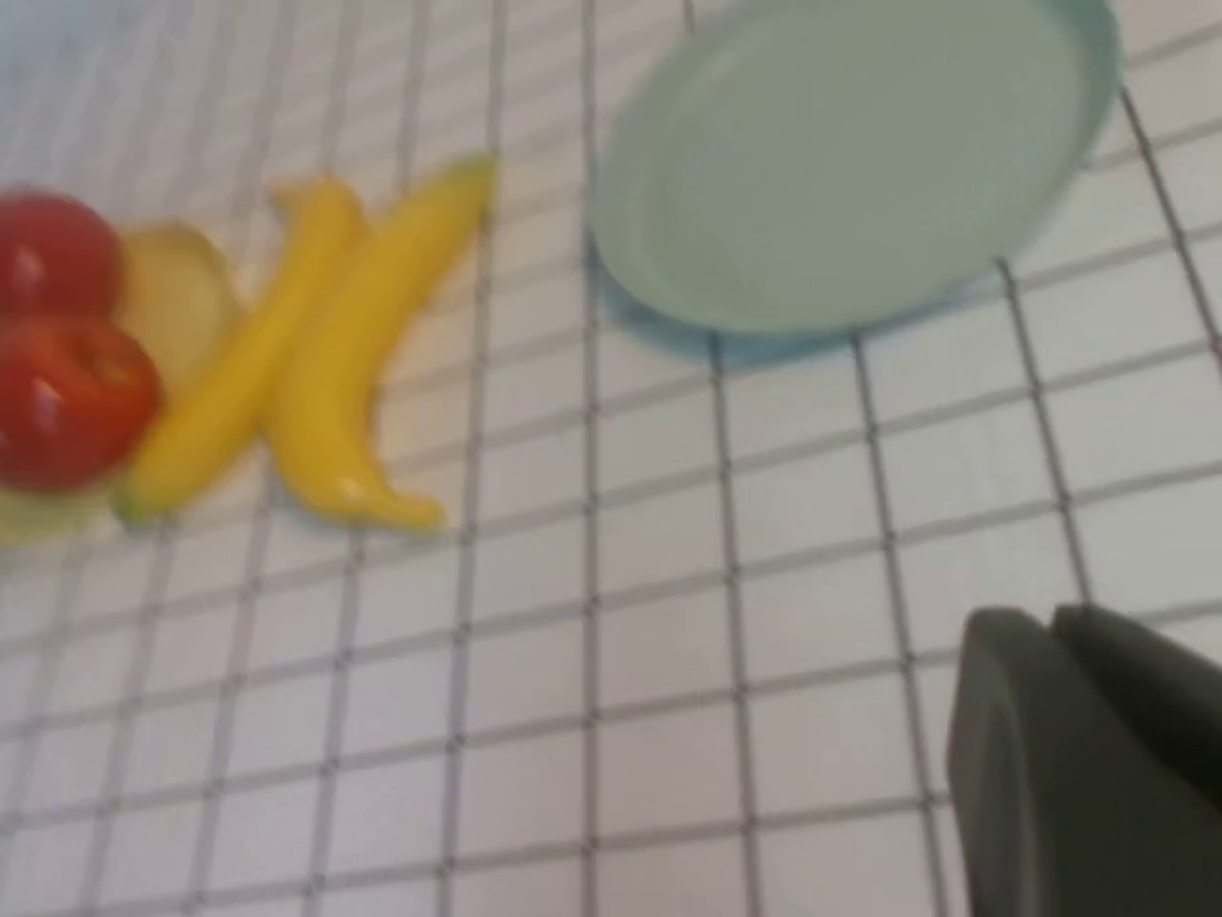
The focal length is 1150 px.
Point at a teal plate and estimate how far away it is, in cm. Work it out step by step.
Position in the image: (833, 161)
Opposite edges: (600, 167), (1077, 167)
Span in pixels = 1077 - 600 = 477 px
Physical span: about 17.8 cm
Distance from the camera = focal length * physical span / span in pixels = 1150 * 17.8 / 477 = 42.9 cm
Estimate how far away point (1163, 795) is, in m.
0.075
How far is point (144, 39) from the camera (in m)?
0.701
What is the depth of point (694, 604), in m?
0.370
